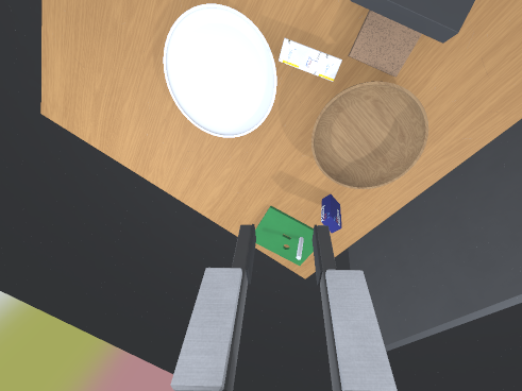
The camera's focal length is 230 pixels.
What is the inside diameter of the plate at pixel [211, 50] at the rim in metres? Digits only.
0.196
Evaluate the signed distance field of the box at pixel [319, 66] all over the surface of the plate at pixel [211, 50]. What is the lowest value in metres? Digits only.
0.009
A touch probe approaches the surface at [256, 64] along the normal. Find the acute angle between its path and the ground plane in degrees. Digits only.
89
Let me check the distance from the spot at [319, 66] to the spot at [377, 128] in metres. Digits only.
0.144
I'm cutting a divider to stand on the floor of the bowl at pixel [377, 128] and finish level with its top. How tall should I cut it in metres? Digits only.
0.040
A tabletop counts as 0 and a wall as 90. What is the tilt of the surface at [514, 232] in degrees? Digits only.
90
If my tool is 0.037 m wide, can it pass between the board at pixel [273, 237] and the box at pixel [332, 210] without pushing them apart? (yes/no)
yes
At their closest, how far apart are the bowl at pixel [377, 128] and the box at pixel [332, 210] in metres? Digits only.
0.049
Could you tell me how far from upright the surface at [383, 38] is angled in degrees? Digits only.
90
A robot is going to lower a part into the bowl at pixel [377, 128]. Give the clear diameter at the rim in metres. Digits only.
0.169
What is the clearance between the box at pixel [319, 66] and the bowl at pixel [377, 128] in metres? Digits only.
0.020
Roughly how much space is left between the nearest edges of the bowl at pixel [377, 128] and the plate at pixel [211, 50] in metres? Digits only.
0.083
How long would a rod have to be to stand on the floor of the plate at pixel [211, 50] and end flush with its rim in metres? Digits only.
0.011
